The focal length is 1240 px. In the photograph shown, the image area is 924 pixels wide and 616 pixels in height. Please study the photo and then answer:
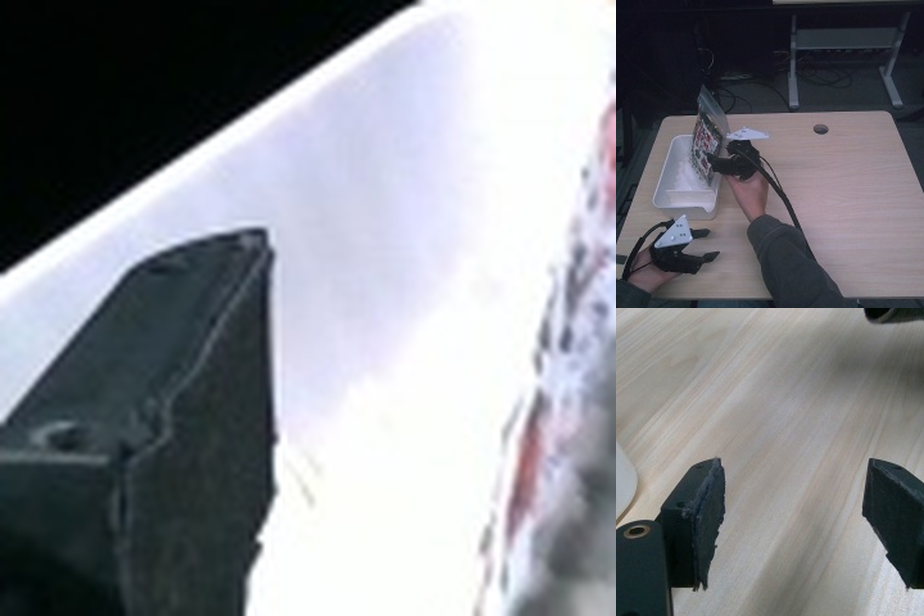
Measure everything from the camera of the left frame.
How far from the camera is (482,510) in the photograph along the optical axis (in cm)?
28.4

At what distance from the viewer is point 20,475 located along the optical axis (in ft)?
0.234

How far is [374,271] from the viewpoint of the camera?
310 mm

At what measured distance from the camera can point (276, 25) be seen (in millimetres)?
839

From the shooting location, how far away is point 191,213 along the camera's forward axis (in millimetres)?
270

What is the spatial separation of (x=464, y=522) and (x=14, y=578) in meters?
0.219

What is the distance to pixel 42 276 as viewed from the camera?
25.3cm

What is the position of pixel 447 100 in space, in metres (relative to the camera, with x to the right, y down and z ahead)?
(0.037, -0.054, 0.318)

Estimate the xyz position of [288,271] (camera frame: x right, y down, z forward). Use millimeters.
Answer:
(-4, -9, 292)

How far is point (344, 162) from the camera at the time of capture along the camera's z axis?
29.8 centimetres

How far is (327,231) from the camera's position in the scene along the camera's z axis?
29.8 cm

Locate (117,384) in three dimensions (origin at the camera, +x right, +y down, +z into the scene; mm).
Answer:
(-11, 5, 79)

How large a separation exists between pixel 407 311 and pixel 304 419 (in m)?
0.040

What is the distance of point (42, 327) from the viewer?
255mm
